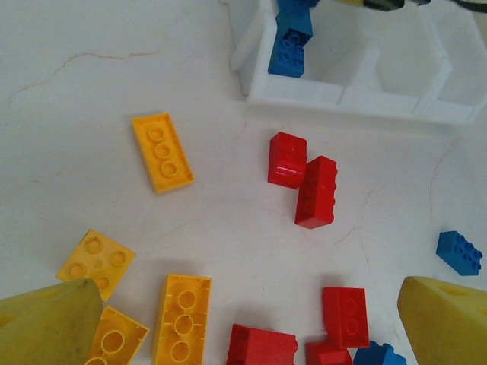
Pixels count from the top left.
To help a person at the camera spot the blue brick seen at (455, 250), should I tell them it's right or left of the red lego seen at (288, 157)? right
In a mirrored copy of this image, which would be further left, the blue brick seen at (455, 250) or the square yellow brick seen at (99, 258)? the blue brick
Without any mirroring error, which side of the gripper does the square yellow brick seen at (99, 258) show up on in the camera image, left or right? left
Sliding a ruler held flat across the picture from its top edge downward, which of the blue brick seen at (455, 250) or the red lego seen at (288, 157) does the ruler reach first? the red lego
